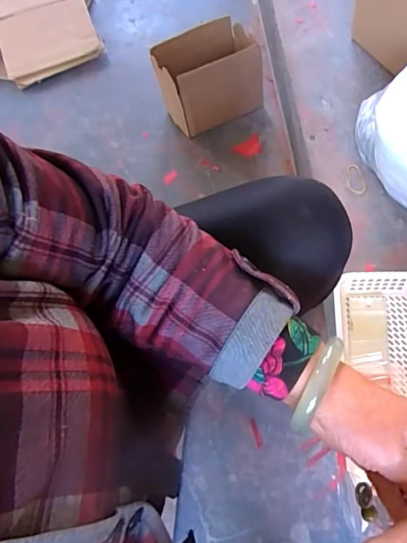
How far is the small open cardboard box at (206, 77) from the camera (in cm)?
95.2
